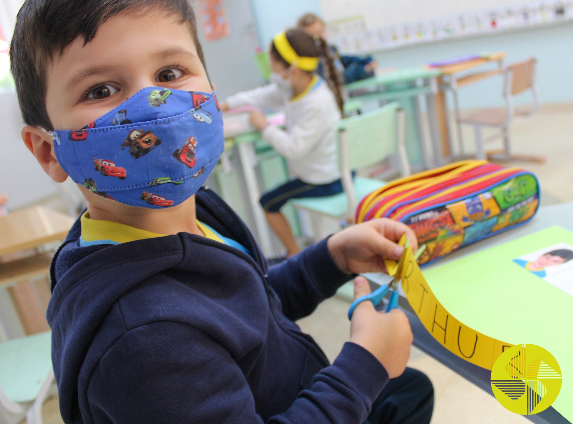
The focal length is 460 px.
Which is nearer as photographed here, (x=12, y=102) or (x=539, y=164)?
(x=539, y=164)

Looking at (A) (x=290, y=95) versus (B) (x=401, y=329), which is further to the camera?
(A) (x=290, y=95)

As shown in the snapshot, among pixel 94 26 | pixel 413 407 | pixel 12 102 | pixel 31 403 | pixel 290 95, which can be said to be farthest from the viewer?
pixel 12 102

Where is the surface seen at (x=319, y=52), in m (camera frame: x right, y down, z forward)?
(0.18, -0.87, 2.50)

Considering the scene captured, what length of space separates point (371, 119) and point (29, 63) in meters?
1.41

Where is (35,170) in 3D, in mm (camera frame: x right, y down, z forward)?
(-2673, -444, 4883)

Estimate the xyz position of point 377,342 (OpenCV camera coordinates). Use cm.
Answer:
(12, 17, 59)

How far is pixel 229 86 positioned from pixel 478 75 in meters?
2.79

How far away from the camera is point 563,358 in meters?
0.48

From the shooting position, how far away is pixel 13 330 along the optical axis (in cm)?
177

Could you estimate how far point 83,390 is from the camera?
0.48 meters

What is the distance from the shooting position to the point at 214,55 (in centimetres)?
513

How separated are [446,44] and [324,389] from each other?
209 inches

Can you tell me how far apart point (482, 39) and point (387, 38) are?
1.09 m

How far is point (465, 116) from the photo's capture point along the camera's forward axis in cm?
351

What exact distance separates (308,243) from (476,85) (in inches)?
138

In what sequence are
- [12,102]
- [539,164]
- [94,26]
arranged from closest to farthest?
1. [94,26]
2. [539,164]
3. [12,102]

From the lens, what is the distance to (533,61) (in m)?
3.23

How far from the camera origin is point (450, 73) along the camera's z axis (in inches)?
124

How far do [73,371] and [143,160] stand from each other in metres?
0.24

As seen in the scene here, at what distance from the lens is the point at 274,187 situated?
280 cm

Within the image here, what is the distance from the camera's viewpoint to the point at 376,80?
3.18 m

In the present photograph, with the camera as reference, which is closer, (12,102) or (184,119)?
(184,119)
